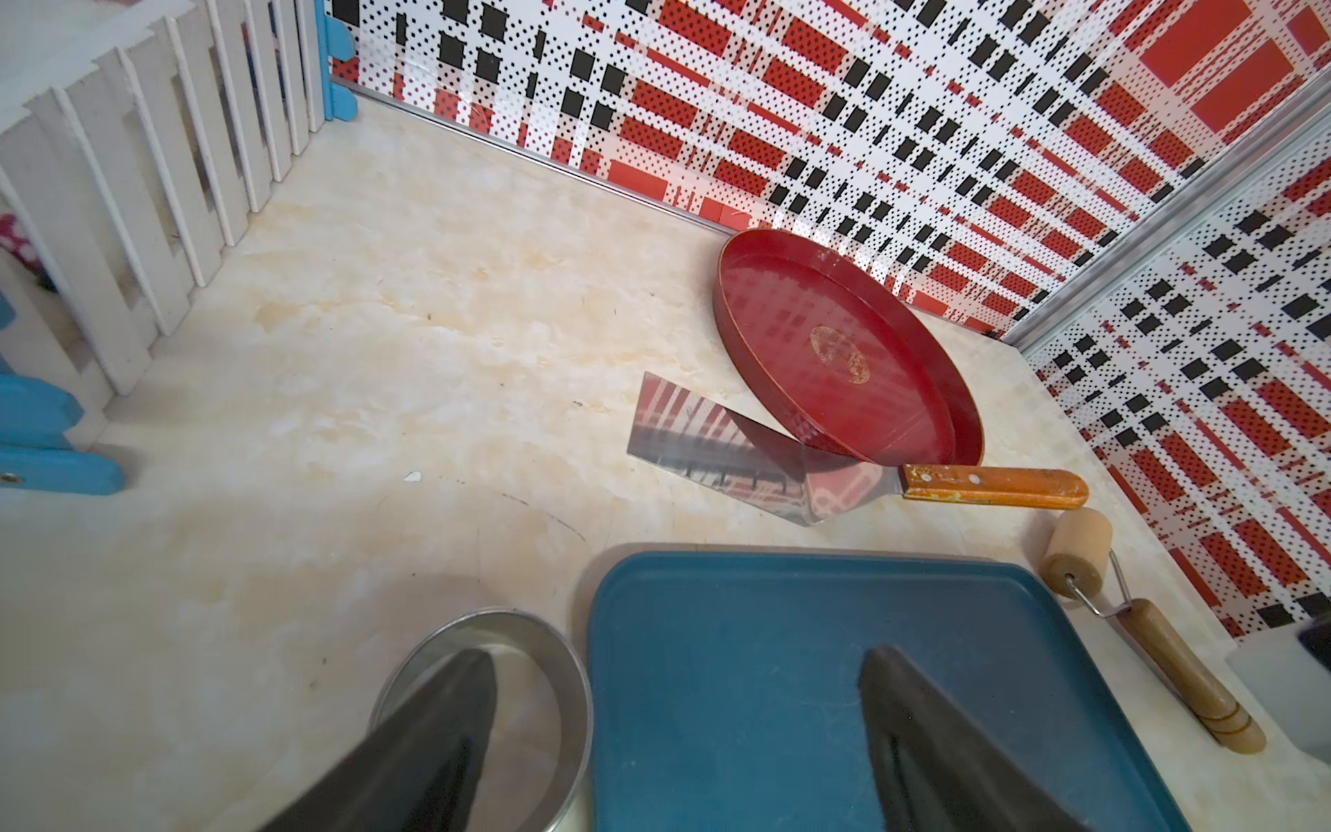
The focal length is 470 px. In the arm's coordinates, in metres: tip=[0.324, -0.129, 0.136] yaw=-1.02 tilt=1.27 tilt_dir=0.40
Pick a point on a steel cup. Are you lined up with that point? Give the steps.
Steel cup: at (505, 615)
Going straight down, the gripper lands at: (536, 772)
Offset right in the image ≈ -0.027 m
Offset up in the image ≈ 0.039 m
Image right, in the arm's axes = (cos(yaw), sin(yaw)) = (cos(-1.02), sin(-1.02)) = (0.523, -0.852)
Image up, in the arm's axes = (-sin(yaw), cos(yaw)) = (0.852, 0.523)
Move = offset right × image right + offset up × image up = -0.027 × (0.523, -0.852) + 0.039 × (0.852, 0.523) = (0.019, 0.043) m
New position = tip + move = (0.324, -0.129) + (0.019, 0.043) = (0.343, -0.086) m
Length of the move = √(0.019² + 0.043²) = 0.047 m
Lined up (within 0.02 m)? 0.047 ≥ 0.02, so no
